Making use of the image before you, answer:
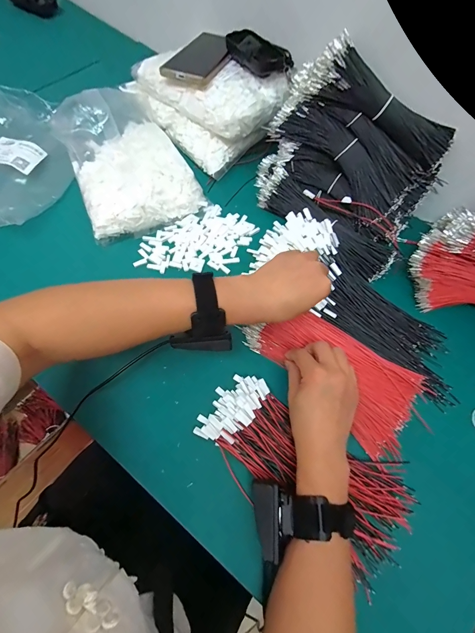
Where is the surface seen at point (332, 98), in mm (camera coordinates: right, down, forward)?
(137, -314, 434)

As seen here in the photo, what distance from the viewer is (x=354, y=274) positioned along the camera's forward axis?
0.460 m

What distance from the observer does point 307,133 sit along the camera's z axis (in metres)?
0.465

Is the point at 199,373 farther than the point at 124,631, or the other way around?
the point at 199,373

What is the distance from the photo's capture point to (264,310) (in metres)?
0.320

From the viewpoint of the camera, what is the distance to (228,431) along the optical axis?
1.146 ft

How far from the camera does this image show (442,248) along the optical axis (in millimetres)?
432

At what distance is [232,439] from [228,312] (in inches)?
6.01

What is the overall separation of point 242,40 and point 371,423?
0.615 m

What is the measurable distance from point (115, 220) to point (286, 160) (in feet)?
0.936

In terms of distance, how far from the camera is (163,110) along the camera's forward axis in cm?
51.5

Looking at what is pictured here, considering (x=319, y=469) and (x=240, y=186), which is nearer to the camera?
(x=319, y=469)

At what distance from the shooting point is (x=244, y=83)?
48.0cm

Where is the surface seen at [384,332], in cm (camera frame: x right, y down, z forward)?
(21.0, 2.3, 42.9)

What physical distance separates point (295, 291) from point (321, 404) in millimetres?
120

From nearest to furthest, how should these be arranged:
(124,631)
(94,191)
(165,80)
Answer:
1. (124,631)
2. (94,191)
3. (165,80)

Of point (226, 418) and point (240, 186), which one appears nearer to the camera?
point (226, 418)

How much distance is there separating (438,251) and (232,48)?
46.0 cm

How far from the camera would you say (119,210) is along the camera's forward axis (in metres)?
0.424

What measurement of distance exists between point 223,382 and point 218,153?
1.243ft

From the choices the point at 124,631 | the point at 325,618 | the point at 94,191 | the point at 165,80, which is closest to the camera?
the point at 124,631

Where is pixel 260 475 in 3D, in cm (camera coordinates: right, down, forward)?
(2.6, 17.9, 33.8)

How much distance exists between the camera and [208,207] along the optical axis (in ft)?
1.599
